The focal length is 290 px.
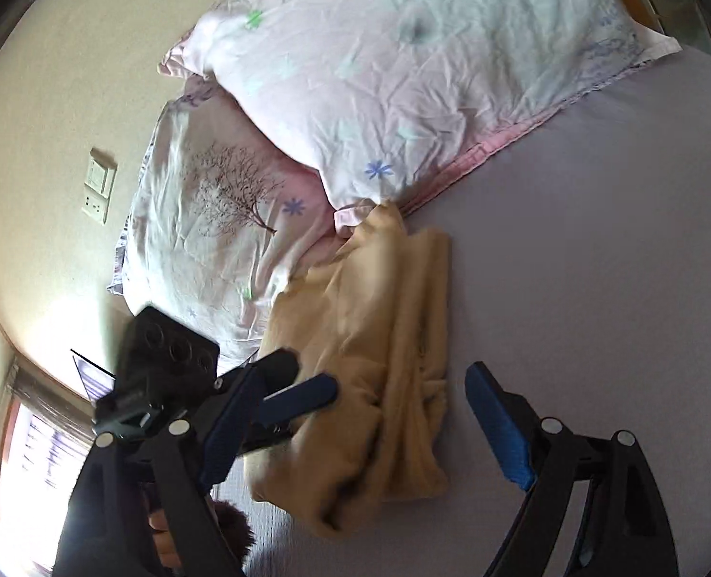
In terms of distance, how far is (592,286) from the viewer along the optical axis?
0.416 feet

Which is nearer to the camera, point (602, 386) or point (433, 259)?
point (602, 386)

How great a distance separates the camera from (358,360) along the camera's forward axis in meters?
0.18

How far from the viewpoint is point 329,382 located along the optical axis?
0.525 ft

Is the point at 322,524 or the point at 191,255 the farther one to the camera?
the point at 191,255

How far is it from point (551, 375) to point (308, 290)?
257 mm

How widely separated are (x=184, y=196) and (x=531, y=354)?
0.39 metres

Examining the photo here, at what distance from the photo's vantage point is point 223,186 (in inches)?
12.19

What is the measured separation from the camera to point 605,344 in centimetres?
10.8

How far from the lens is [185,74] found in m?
0.29

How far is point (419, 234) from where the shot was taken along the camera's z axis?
0.806 ft

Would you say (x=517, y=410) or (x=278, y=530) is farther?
(x=278, y=530)

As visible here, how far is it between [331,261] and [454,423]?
234mm

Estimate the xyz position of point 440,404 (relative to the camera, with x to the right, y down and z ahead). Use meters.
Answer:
(0.052, 0.072, 0.165)

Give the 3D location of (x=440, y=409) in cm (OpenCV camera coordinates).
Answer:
(5.2, 7.5, 16.4)

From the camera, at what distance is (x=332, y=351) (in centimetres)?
19.3

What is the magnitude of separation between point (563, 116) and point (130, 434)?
17.03 inches

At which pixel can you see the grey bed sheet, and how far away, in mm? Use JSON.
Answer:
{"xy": [605, 266], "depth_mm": 123}

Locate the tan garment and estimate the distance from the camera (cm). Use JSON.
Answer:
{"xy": [381, 362], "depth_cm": 18.2}

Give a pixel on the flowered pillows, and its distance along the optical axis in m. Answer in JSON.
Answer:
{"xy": [390, 76], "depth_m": 0.189}
